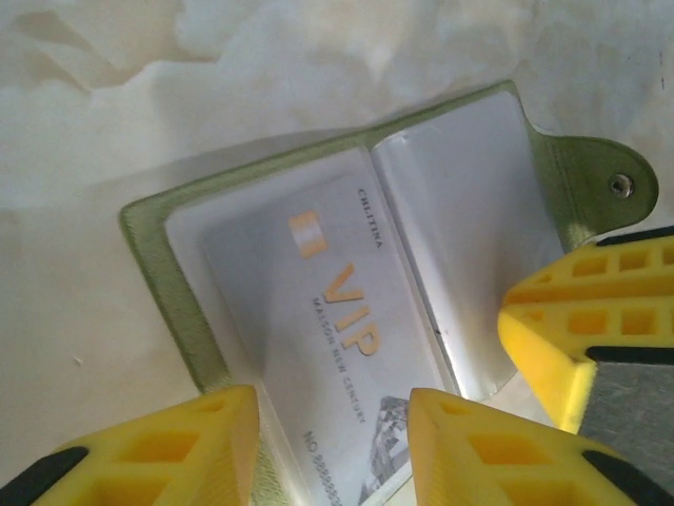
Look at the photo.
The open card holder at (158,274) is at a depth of 4.2in.
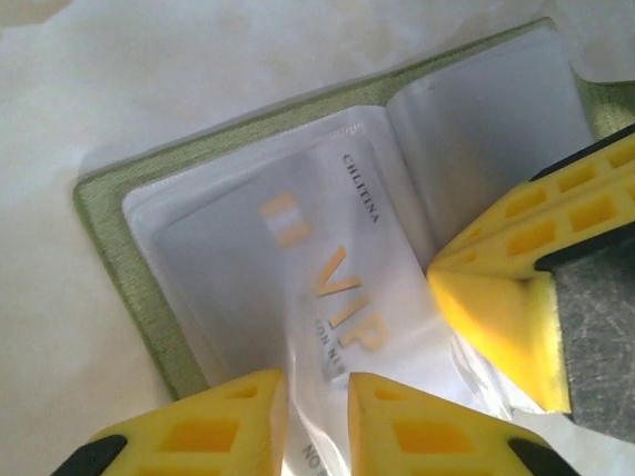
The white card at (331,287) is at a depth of 4.1in.
